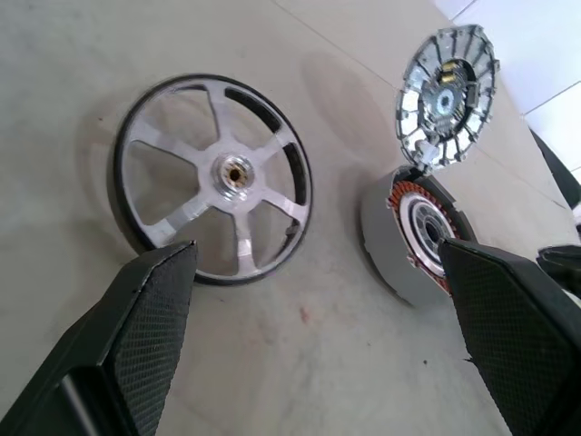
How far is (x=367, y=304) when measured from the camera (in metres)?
0.195

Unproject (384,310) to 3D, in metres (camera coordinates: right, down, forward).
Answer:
(0.052, 0.051, 0.202)

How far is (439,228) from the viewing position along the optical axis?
234 mm

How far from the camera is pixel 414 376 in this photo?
0.193 m

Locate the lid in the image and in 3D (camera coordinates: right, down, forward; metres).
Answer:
(447, 99), at (0.102, -0.080, 0.235)

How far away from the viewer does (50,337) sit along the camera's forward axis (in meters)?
0.103

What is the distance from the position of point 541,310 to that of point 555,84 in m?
1.000

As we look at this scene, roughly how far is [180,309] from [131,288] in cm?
2.1

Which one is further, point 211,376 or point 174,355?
point 211,376

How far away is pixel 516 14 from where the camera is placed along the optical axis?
0.672 m

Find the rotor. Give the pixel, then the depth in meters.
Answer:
(213,177), 0.133 meters

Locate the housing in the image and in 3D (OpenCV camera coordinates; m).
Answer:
(413, 240), at (0.071, 0.012, 0.209)

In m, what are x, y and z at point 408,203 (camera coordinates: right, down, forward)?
(0.073, -0.011, 0.225)

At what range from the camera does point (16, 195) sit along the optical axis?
4.46 inches

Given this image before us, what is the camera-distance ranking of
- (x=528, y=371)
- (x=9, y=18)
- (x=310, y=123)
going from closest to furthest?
(x=528, y=371) → (x=9, y=18) → (x=310, y=123)

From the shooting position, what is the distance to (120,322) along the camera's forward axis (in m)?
0.061

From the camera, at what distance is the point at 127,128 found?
12.0cm

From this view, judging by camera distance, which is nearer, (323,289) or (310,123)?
(323,289)

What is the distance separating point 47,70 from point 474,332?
17.4 centimetres

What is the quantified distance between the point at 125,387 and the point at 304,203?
0.364ft
